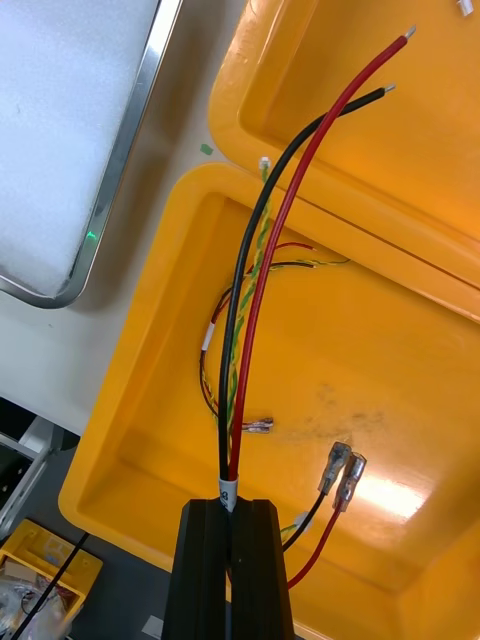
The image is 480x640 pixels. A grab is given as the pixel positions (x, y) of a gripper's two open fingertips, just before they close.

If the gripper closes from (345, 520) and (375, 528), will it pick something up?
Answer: No

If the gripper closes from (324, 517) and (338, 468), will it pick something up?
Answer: No

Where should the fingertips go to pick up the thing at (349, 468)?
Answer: [[318, 499], [349, 508]]

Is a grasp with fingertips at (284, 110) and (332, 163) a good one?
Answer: No

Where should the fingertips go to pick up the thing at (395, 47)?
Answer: [[334, 51], [385, 108]]

